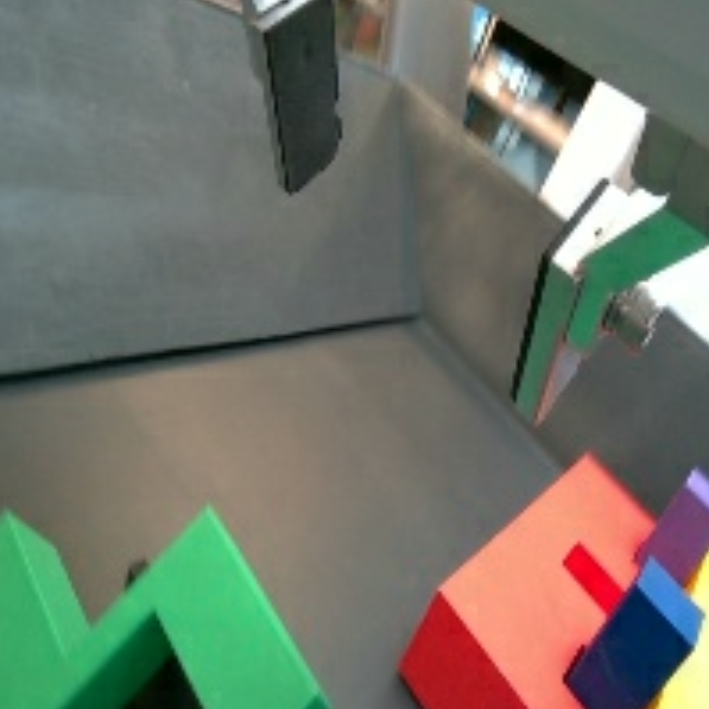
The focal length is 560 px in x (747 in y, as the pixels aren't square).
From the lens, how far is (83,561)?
26.8 cm

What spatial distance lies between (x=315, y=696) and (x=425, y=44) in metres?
1.541

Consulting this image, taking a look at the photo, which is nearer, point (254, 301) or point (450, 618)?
point (450, 618)

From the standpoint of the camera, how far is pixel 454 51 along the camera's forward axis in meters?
1.641

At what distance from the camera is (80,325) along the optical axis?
345 millimetres

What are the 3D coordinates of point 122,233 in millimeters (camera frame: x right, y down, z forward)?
(-151, -59, 373)

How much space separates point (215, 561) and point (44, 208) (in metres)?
0.239

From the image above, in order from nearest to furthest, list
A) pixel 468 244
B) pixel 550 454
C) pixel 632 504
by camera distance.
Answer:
1. pixel 632 504
2. pixel 550 454
3. pixel 468 244

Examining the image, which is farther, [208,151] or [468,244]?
[468,244]

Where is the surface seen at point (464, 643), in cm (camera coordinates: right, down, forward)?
(5.4, 10.6, 26.6)

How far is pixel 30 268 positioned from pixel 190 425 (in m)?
0.113

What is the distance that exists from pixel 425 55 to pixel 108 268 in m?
1.339

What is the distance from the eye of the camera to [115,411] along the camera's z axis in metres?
0.340

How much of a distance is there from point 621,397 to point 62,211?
0.461 m

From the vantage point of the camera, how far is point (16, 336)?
31.9 centimetres

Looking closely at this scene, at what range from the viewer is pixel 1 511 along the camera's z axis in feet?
0.877

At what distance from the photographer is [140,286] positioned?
37.7 centimetres

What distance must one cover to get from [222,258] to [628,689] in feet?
1.107

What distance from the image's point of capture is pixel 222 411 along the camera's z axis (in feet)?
1.247

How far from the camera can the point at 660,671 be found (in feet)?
0.783

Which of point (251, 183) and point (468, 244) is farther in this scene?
point (468, 244)

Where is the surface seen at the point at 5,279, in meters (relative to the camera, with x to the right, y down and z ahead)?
(-0.195, -0.031, 0.319)

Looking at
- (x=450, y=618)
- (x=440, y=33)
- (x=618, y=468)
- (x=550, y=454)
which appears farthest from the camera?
(x=440, y=33)
